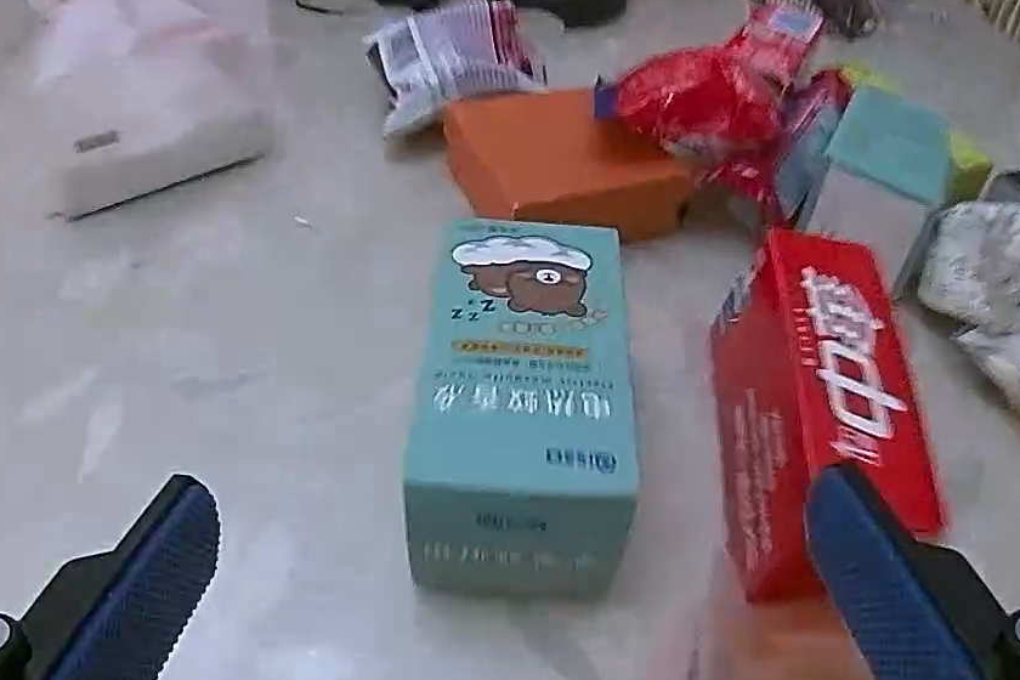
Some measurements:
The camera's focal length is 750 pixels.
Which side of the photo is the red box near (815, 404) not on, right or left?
left
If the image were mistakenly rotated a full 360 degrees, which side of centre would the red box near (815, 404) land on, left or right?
right
